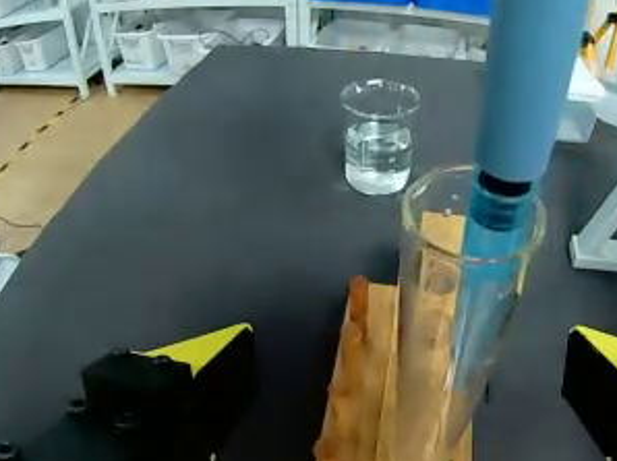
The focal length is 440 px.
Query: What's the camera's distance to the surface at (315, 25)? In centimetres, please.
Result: Approximately 180.8 centimetres.
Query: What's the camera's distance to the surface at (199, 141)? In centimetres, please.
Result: Approximately 45.8 centimetres.
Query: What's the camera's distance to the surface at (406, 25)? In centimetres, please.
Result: Approximately 187.3 centimetres.
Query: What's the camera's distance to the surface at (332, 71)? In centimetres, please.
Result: Approximately 56.9 centimetres.
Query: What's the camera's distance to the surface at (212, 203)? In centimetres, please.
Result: Approximately 38.4 centimetres.
